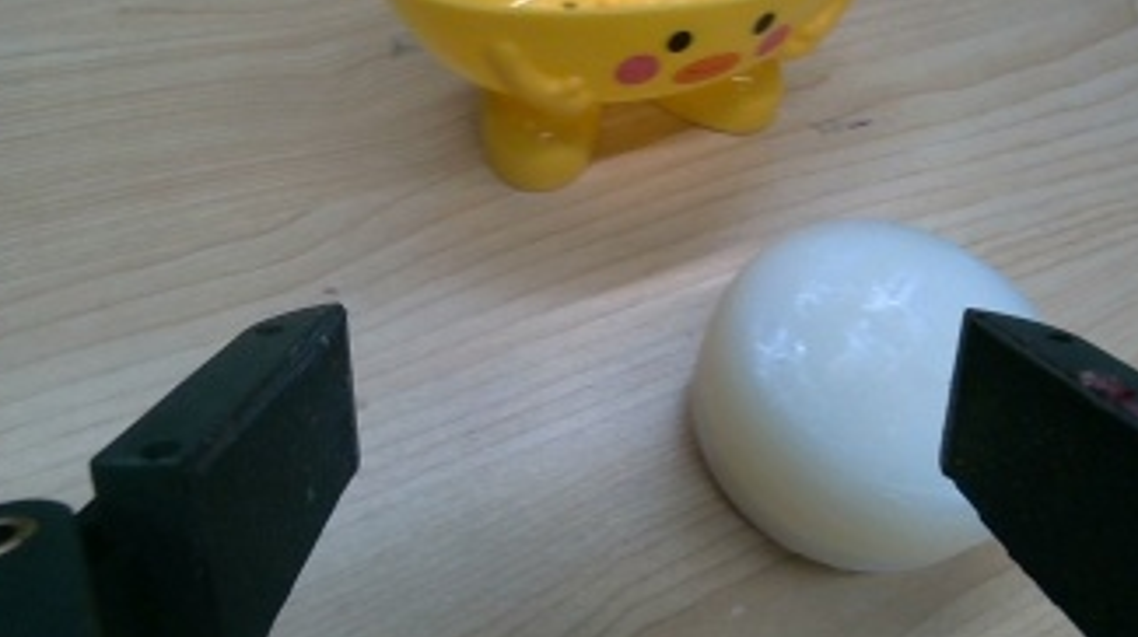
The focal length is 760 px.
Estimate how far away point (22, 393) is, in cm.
15.5
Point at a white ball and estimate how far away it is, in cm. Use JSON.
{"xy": [849, 393], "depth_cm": 13.0}
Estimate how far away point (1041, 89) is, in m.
0.238
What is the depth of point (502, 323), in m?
0.174
